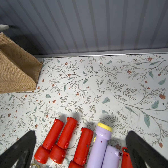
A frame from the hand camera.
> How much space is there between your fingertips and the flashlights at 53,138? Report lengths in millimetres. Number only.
261
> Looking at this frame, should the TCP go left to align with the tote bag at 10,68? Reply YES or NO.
YES.
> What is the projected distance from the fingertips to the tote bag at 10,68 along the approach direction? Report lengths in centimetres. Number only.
30.9
